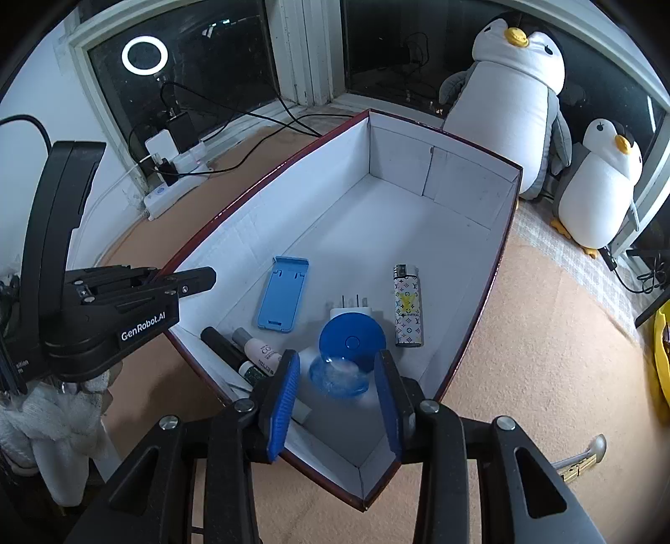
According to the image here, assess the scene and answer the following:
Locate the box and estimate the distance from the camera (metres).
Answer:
(473, 331), 0.120 metres

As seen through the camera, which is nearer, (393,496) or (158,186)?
(393,496)

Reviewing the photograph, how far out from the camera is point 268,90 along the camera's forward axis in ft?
1.473

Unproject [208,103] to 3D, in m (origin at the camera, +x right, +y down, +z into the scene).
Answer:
(-0.256, -0.377, 0.371)

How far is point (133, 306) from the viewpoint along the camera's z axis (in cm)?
10.4

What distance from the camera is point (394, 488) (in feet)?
0.530

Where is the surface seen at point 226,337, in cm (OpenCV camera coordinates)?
(-10.6, 4.5, 23.2)

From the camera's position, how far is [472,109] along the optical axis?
9.80 inches

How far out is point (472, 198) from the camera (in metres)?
0.265

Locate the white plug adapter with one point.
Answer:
(348, 308)

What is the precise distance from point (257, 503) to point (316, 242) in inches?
10.60

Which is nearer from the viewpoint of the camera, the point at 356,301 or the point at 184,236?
the point at 356,301

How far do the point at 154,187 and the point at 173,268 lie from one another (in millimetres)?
330

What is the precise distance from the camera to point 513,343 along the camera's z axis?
21.2 cm

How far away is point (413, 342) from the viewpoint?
0.692ft

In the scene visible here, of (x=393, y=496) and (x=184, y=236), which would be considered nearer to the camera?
(x=393, y=496)

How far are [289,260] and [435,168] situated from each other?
202 millimetres

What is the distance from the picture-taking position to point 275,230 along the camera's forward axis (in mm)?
245

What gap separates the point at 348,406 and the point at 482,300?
0.441 ft
